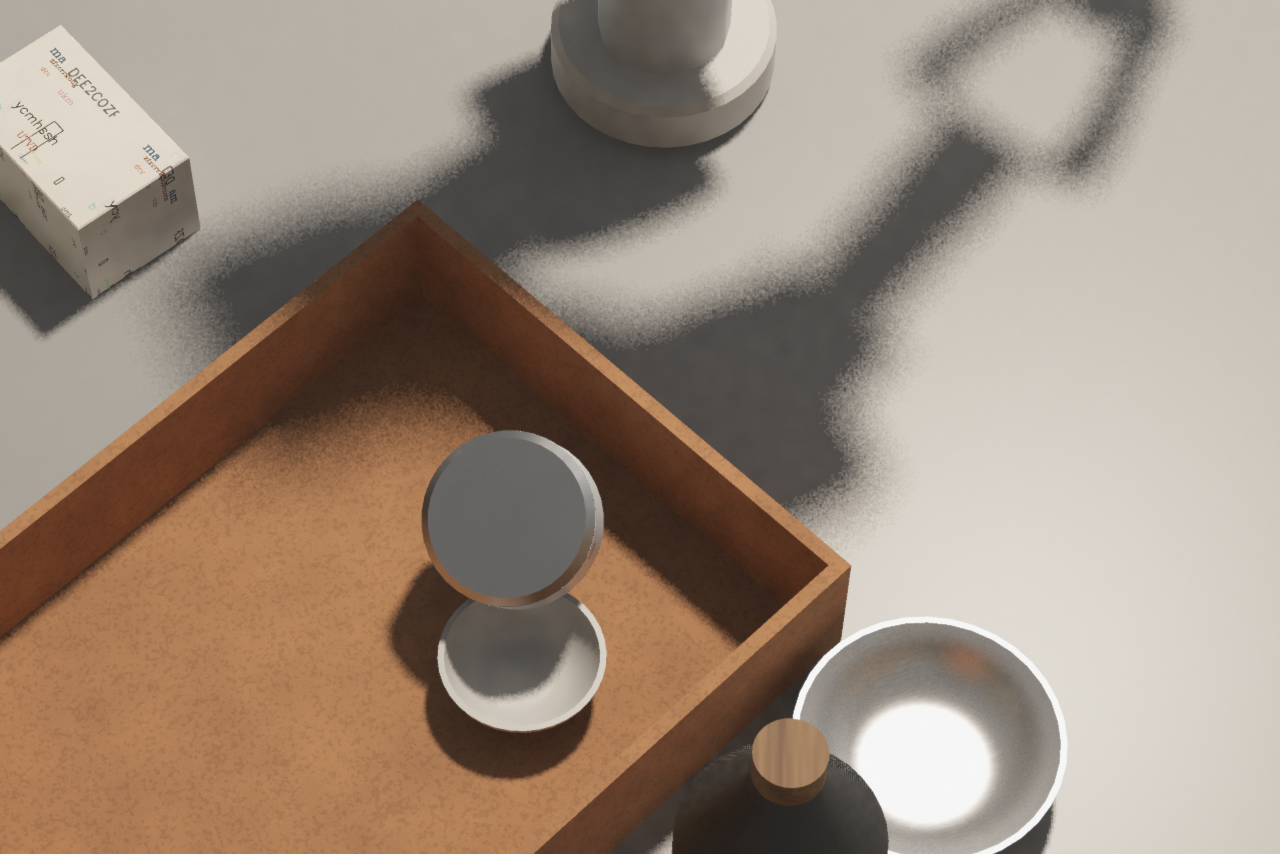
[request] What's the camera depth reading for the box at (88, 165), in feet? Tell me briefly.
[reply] Looks like 6 feet.
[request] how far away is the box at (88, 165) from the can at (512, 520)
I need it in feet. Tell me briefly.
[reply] Approximately 1 foot.
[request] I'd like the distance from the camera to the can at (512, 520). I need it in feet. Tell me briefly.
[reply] I'd estimate 6 feet.
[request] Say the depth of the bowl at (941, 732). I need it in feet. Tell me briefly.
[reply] The depth is 6 feet.
